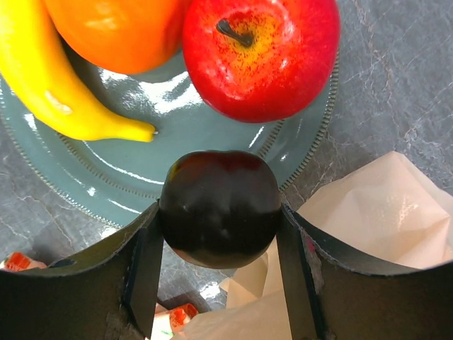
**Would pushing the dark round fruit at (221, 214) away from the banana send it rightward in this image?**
yes

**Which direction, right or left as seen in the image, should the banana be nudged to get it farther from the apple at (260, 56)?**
left

